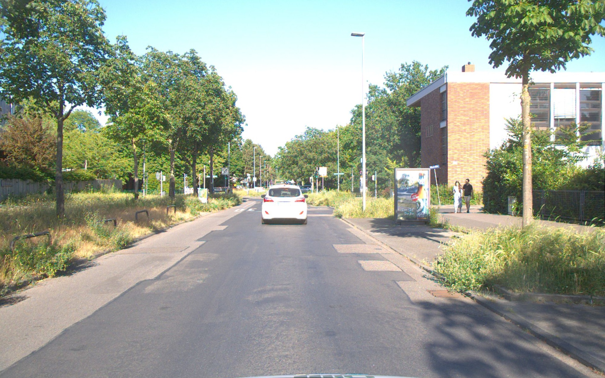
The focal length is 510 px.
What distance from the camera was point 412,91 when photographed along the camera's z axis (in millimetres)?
59128

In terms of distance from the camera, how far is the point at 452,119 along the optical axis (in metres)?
42.0

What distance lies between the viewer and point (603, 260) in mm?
6781

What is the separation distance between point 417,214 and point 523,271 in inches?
453

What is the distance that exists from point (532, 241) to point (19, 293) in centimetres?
780

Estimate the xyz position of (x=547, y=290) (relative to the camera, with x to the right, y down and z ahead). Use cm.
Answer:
(325, 135, 688)

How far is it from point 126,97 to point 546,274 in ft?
47.5

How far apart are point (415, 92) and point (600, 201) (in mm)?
43448

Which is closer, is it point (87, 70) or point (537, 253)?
point (537, 253)

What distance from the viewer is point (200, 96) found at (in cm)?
3067

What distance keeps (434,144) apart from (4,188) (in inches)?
1318

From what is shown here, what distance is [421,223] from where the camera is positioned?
61.1 feet

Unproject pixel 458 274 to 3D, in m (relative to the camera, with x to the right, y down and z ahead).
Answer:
(2.36, 1.32, 7.96)

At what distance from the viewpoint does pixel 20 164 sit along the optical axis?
123ft

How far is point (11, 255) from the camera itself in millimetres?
8547

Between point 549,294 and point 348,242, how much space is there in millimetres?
7572

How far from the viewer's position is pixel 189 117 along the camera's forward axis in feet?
102

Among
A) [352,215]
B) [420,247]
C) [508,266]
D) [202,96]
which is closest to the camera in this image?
[508,266]

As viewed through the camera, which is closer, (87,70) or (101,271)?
(101,271)

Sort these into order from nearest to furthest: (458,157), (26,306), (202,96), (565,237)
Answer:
(26,306), (565,237), (202,96), (458,157)

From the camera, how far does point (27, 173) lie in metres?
32.3

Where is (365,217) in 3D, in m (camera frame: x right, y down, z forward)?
(2.66, 1.37, 23.09)

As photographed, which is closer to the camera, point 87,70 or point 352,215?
point 87,70
